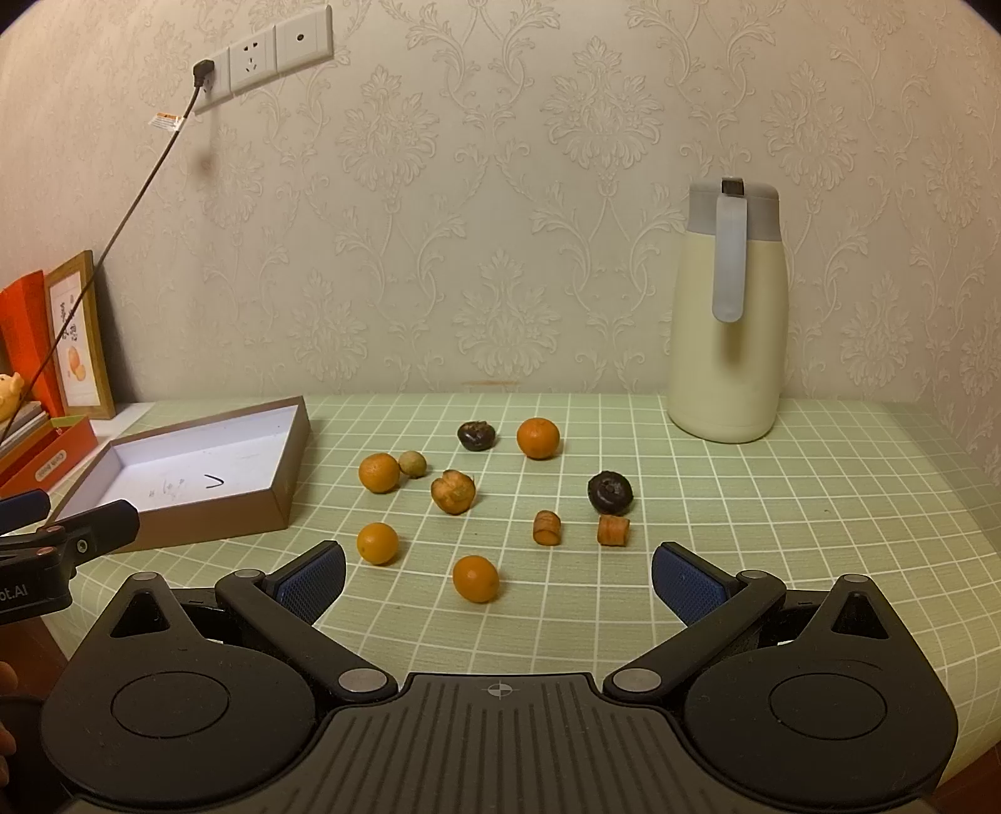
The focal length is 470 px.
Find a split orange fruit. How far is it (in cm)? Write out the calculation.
Location: (537, 433)
Edge pixels: (516, 438), (559, 438)
Apparent span = 559 - 516 = 43 px
Physical span ≈ 4.3 cm
Depth = focal length · physical span / apparent span = 470 · 4.3 / 43 = 47.0 cm
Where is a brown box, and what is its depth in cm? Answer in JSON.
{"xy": [220, 476], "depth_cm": 49.4}
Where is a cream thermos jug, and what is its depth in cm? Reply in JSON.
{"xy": [731, 289], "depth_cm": 35.4}
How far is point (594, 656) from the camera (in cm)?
27.1
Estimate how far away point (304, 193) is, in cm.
54.7
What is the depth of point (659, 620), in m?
0.290
